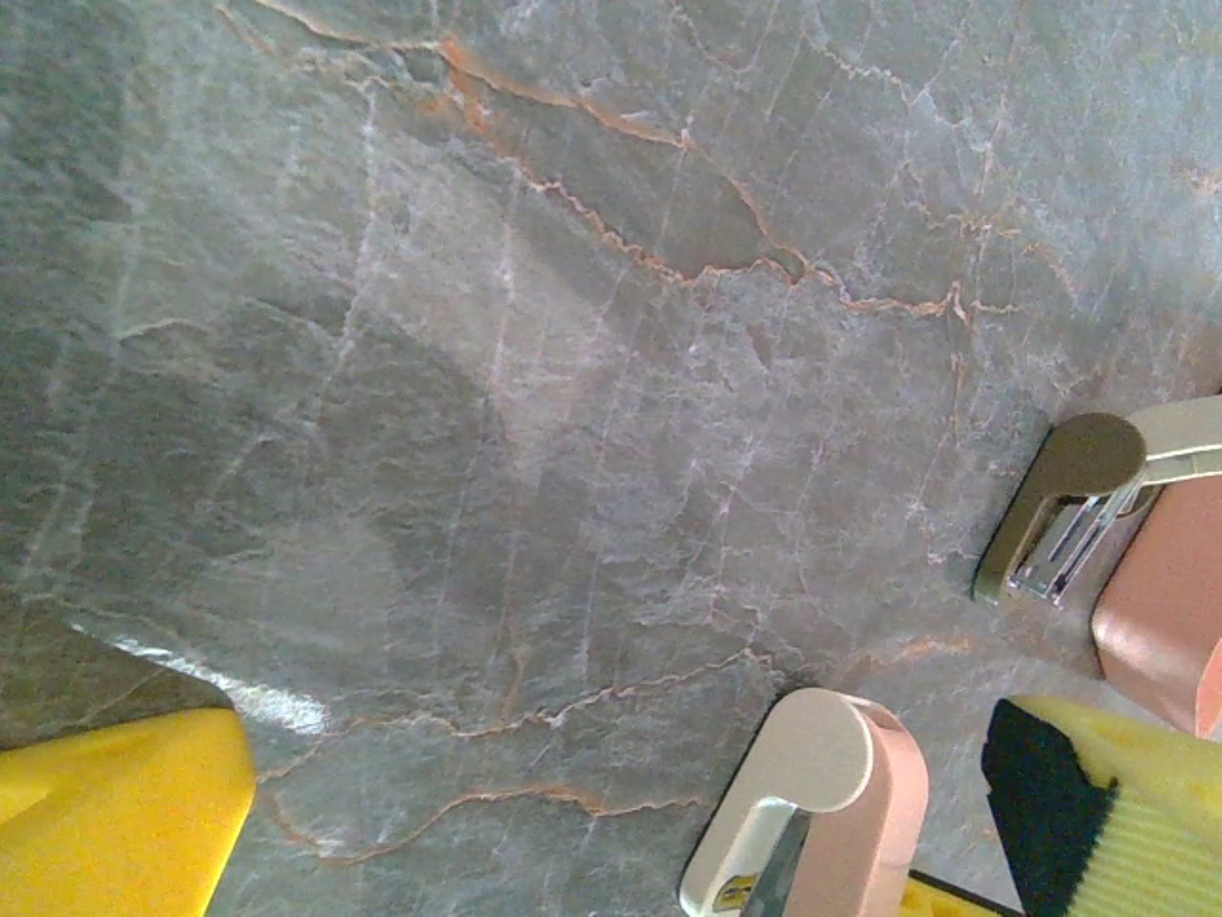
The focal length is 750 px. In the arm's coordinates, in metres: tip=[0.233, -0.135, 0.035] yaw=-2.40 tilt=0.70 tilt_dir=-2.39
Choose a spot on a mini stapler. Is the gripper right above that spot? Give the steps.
Mini stapler: at (1100, 467)
Spot straight below the gripper: (493, 632)
Offset right in the image ≈ 0.188 m
Offset up in the image ≈ -0.026 m (as if seen from straight overhead; perspective puts the point's pixel above the landing spot)
Image right, in the arm's axes = (cos(yaw), sin(yaw)) = (cos(-2.40), sin(-2.40)) = (-0.737, -0.675)
Image up, in the arm's axes = (-sin(yaw), cos(yaw)) = (0.675, -0.737)
Move = offset right * image right + offset up * image up = 0.188 * (-0.737, -0.675) + (-0.026) * (0.675, -0.737) = (-0.156, -0.108) m
Target = tip + move = (0.233, -0.135) + (-0.156, -0.108) = (0.077, -0.243) m
Length of the move = sqrt((-0.156)^2 + (-0.108)^2) = 0.190 m
Lined up (within 0.02 m)? 0.190 >= 0.02, so no
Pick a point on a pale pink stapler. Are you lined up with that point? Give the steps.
Pale pink stapler: at (812, 831)
Spot straight below the gripper: (493, 632)
Offset right in the image ≈ 0.061 m
Offset up in the image ≈ -0.074 m
Image right, in the arm's axes = (cos(yaw), sin(yaw)) = (cos(-2.40), sin(-2.40)) = (-0.737, -0.675)
Image up, in the arm's axes = (-sin(yaw), cos(yaw)) = (0.675, -0.737)
Move = offset right * image right + offset up * image up = 0.061 * (-0.737, -0.675) + (-0.074) * (0.675, -0.737) = (-0.095, 0.013) m
Target = tip + move = (0.233, -0.135) + (-0.095, 0.013) = (0.138, -0.122) m
Length of the move = sqrt((-0.095)^2 + 0.013^2) = 0.096 m
Lined up (within 0.02 m)? 0.096 >= 0.02, so no
